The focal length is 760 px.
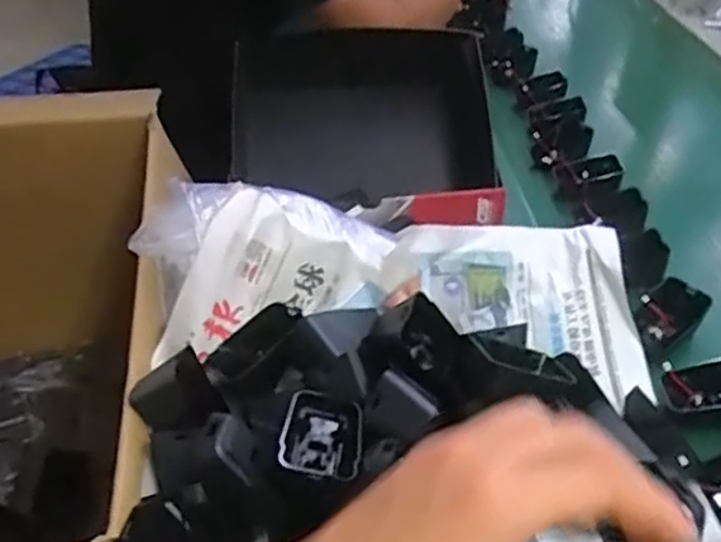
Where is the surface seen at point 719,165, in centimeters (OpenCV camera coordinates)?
(72.9, -21.5, 153.6)

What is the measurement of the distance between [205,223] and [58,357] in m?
0.502

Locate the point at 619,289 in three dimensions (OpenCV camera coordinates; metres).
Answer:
(0.202, 0.014, 0.592)

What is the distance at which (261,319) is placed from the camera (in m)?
0.547

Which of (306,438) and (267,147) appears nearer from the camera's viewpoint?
(306,438)

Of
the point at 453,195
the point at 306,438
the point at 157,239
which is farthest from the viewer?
the point at 453,195

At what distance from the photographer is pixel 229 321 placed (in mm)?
532

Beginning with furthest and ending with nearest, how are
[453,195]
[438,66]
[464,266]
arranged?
[438,66]
[453,195]
[464,266]

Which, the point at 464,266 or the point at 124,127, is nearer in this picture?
the point at 464,266

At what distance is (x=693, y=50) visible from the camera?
1.437 meters

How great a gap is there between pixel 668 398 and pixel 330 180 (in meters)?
0.392

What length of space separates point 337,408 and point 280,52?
368mm

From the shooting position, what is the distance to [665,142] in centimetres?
156.3

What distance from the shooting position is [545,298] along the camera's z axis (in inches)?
23.49

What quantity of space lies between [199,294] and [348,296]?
4.17 inches

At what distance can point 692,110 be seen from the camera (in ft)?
4.963

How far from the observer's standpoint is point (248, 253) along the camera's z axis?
532 mm

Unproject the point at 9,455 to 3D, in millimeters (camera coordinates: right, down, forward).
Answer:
(-379, 199, 815)

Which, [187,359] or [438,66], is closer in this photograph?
[187,359]

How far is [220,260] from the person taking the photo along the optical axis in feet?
1.697

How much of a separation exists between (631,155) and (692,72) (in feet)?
0.670

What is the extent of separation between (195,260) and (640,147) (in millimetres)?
1304

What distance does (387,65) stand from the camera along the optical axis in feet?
2.416
